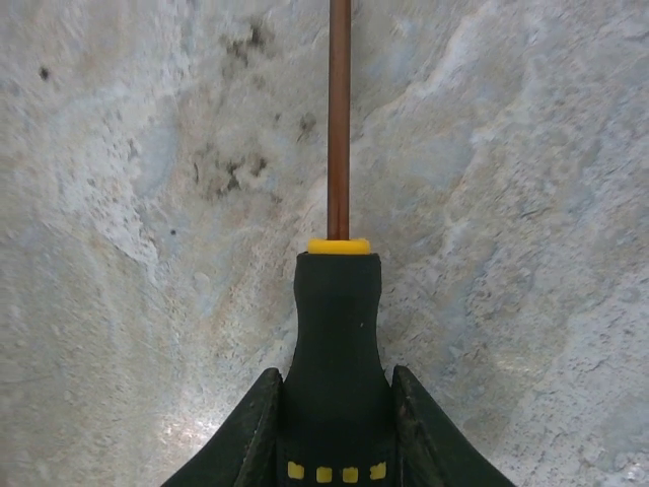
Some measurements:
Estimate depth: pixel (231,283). 10.4 cm
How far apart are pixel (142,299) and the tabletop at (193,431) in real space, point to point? 3.9 cm
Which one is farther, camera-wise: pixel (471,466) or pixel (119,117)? pixel (119,117)
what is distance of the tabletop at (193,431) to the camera 10.8 cm
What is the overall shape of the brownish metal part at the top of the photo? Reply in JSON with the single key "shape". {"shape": "long thin rod"}
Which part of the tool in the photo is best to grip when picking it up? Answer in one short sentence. Grip it firmly by the thick dark handle rather than by the thin shaft.
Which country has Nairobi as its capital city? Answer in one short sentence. Nairobi is the capital of Kenya.
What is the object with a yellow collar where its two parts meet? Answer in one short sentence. It looks like a screwdriver.
